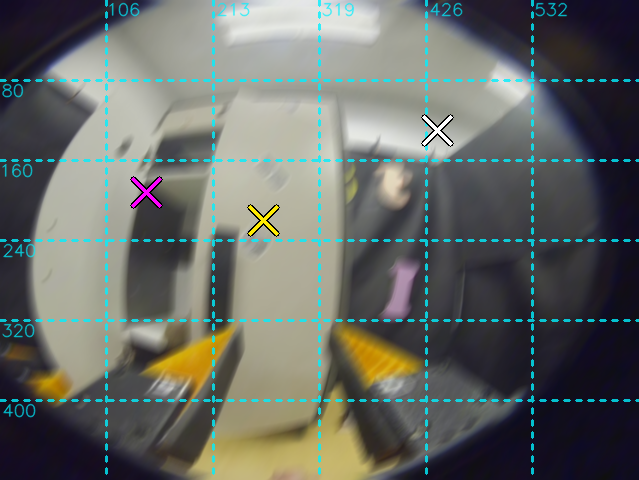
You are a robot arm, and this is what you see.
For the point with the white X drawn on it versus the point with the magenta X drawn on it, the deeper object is the point with the white X drawn on it.
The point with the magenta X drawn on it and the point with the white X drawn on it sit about 180.3 cm from each other.
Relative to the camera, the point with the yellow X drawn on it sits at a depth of 35.5 cm.
